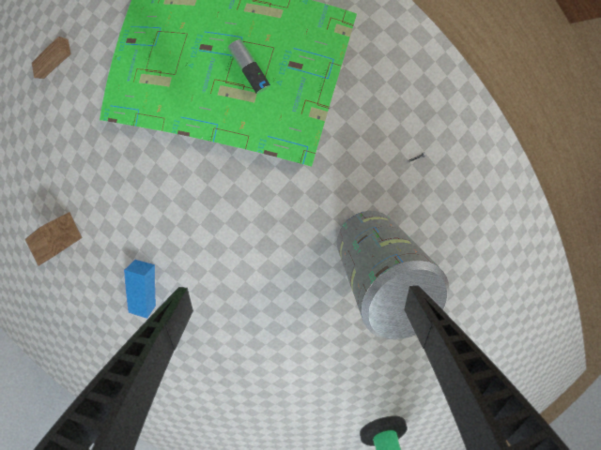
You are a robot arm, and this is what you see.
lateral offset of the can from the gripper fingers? From here, 5 cm right.
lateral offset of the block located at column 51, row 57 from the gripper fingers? From here, 28 cm left.
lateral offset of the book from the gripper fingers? From here, 8 cm left.
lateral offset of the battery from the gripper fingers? From here, 4 cm left.
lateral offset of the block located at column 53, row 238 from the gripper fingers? From here, 28 cm left.
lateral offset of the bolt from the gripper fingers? From here, 12 cm right.
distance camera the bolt 26 cm or so.
